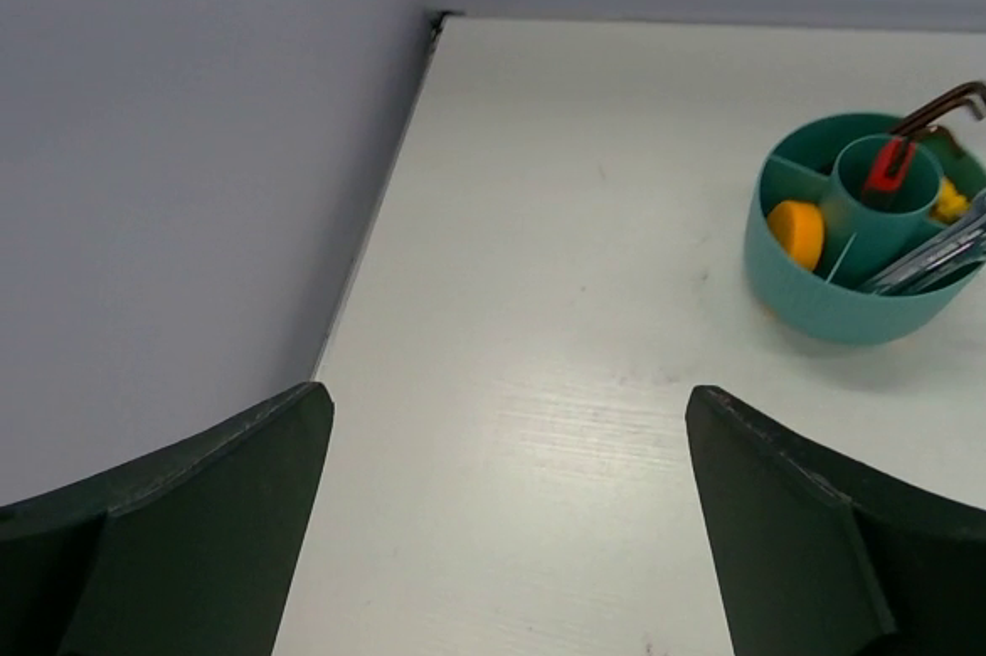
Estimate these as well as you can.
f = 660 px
- What distance lies between the silver wrenches and the tips of the gripper in centimetres?
- 36.7 centimeters
- Am I, at my fingertips, closer than 80 centimeters to the dark L-shaped hex key?
- yes
